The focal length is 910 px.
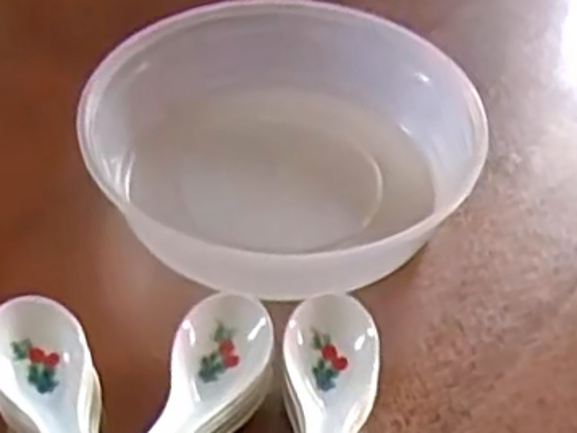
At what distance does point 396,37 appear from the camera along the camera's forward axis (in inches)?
23.62

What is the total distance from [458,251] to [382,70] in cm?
13.5

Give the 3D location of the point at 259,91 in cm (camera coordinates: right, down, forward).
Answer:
(-1.9, -8.2, 60.2)

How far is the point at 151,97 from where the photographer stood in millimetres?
583

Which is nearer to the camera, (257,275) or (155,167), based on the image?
(257,275)

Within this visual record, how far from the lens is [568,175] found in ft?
2.024

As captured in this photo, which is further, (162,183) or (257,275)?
(162,183)

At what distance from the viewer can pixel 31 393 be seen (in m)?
0.443

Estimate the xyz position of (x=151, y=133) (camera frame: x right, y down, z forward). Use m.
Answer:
(-0.087, -0.053, 0.585)

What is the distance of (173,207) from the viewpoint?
1.892ft

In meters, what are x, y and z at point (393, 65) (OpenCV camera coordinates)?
(0.070, -0.101, 0.606)

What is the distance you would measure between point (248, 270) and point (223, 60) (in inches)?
6.08

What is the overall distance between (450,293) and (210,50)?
8.63 inches

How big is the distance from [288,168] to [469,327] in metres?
0.160

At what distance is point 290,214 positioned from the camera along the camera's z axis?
58.3 cm

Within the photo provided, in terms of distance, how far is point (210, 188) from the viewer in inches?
23.15

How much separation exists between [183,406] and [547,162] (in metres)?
0.324

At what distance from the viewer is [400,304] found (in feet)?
1.746

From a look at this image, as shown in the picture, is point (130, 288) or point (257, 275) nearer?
point (257, 275)

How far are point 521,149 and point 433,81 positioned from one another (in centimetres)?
8.3

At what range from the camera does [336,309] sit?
0.471 metres
